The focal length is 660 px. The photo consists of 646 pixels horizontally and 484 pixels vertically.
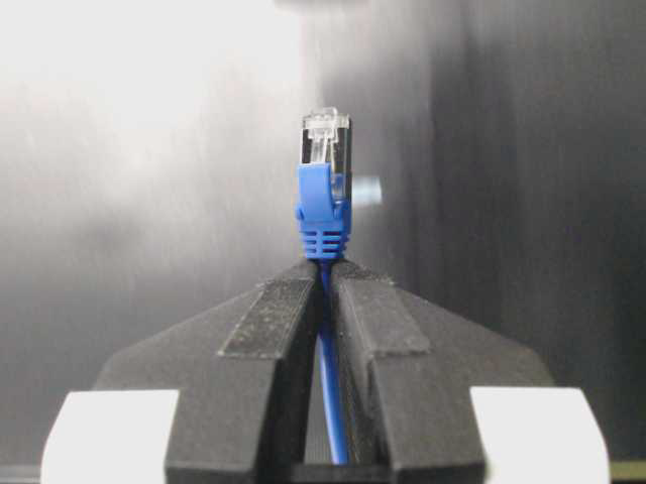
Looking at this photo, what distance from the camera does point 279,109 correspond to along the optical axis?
0.749 ft

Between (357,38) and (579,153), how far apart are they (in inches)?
3.28

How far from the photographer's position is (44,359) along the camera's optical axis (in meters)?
0.225

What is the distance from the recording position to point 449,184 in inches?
8.28

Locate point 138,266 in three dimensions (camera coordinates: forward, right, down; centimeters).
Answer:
(22.6, -6.2, 0.5)

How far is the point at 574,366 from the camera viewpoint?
0.192 metres

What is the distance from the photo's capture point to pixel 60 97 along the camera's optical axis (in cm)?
24.3

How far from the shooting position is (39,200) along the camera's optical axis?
237mm

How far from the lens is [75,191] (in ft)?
0.770

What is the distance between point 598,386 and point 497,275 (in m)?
0.043

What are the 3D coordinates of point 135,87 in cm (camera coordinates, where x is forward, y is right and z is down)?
(23.9, -6.7, -6.0)

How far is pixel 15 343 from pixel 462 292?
6.03 inches

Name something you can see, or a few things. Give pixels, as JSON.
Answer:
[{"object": "LAN cable", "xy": [325, 383]}, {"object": "clear plug", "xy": [325, 141]}]

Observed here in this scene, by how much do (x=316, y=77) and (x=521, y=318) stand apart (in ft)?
0.348

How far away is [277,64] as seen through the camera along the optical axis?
232mm
